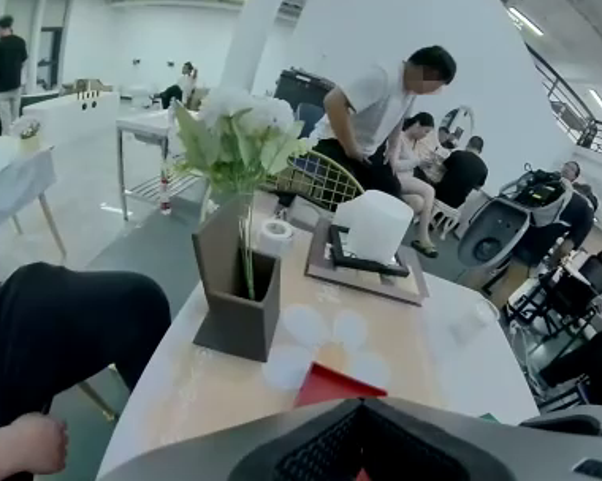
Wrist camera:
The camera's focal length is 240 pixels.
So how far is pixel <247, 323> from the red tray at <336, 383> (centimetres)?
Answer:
Roughly 13.0 centimetres.
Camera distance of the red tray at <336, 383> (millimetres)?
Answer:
I'd say 250 millimetres.
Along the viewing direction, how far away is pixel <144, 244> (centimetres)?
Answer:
137.3 centimetres or so.
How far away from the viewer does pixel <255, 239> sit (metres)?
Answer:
0.452 metres.
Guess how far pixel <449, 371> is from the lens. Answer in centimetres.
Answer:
Somewhere near 29.2 centimetres.
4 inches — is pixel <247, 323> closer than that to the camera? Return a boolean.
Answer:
false
